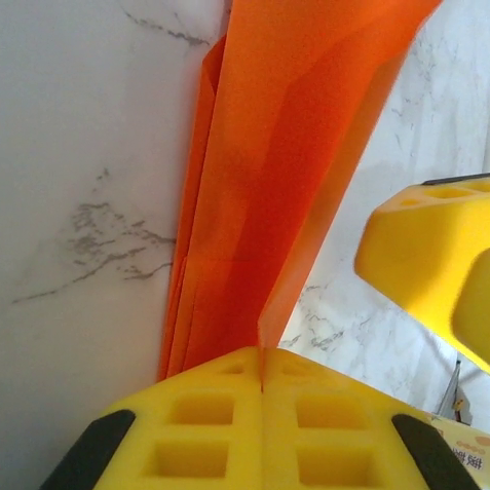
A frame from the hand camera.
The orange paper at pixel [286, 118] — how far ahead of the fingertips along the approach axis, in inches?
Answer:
1 inch
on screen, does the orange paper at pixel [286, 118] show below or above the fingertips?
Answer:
above
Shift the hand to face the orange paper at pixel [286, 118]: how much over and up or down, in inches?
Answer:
right by 0 inches, up by 2 inches
